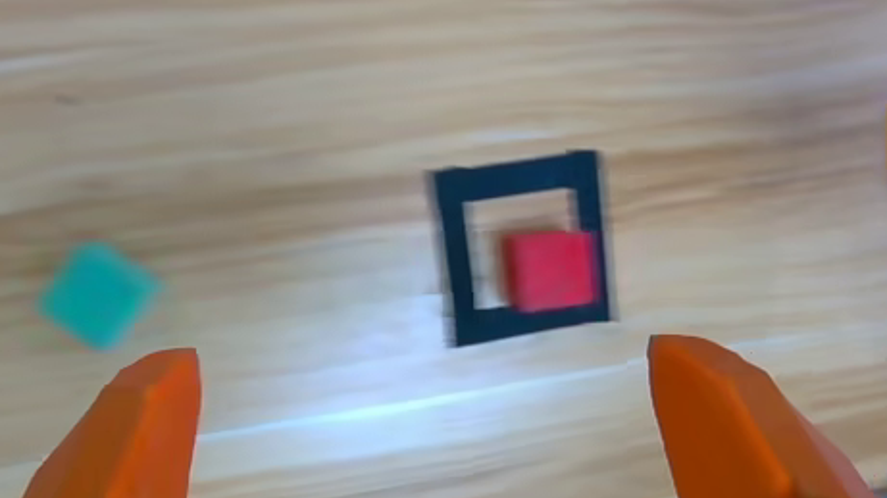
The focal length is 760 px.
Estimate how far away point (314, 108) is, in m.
0.415
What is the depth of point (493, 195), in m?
0.433
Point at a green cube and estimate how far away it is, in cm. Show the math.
Position in the image: (99, 295)
Edge pixels: (59, 267), (136, 322)
Size in pixels = sqrt((136 - 59)**2 + (322 - 267)**2) = 95 px
Real size ~ 4.6 cm
Distance = focal length * real size / size in pixels = 760 * 4.6 / 95 = 36.8 cm
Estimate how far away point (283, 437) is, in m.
0.439
